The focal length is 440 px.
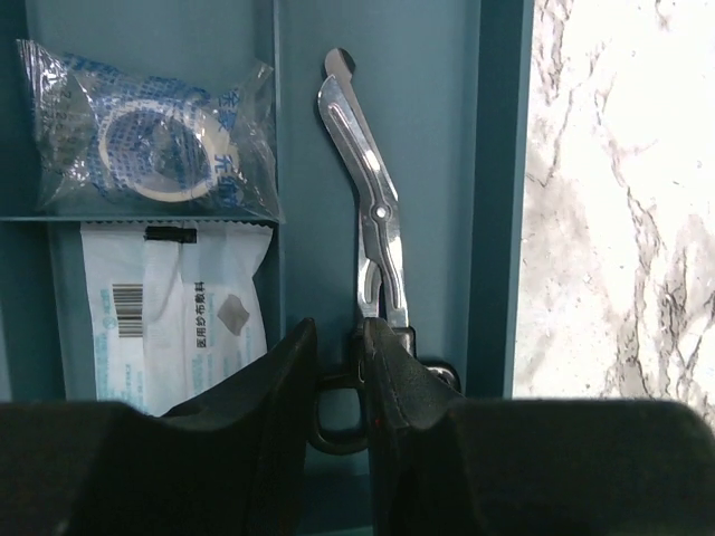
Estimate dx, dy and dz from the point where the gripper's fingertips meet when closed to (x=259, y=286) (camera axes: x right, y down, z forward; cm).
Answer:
(-2.9, -1.4, 0.5)

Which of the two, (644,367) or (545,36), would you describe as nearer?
(545,36)

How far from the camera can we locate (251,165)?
13.4 cm

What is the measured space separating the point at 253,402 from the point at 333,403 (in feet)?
0.313

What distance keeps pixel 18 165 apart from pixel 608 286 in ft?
0.722

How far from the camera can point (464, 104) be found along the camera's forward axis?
167 millimetres

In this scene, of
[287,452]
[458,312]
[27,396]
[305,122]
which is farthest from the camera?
[458,312]

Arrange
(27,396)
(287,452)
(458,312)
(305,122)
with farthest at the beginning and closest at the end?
(458,312) → (305,122) → (27,396) → (287,452)

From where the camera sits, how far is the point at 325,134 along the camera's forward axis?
15.9 cm

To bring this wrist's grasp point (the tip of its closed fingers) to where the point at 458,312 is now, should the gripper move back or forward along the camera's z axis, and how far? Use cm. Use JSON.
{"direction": "forward", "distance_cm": 2.9}

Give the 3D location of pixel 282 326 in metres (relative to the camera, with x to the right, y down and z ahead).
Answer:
(-0.028, 0.018, 0.152)

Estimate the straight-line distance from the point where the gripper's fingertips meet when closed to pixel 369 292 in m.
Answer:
0.023

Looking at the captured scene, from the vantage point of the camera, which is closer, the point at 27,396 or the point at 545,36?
the point at 27,396

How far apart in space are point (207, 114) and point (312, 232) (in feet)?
0.175

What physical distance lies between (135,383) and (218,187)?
7.1 centimetres

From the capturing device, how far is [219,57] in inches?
5.81

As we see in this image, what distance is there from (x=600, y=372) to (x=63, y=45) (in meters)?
0.242

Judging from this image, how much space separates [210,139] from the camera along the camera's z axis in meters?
0.130

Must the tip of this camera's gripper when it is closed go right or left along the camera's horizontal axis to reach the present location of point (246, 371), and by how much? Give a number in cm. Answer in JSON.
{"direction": "left", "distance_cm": 1.8}

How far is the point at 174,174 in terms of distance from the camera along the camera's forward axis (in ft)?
0.432

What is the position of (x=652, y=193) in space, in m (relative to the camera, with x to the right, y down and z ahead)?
(0.127, -0.035, 0.190)

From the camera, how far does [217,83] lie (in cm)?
14.8

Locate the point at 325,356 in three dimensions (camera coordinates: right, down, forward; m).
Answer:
(-0.014, 0.032, 0.167)

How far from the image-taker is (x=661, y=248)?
0.195m

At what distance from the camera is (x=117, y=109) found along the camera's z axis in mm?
130

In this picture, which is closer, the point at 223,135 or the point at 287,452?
the point at 287,452

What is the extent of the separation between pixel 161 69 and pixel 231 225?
5.8 centimetres
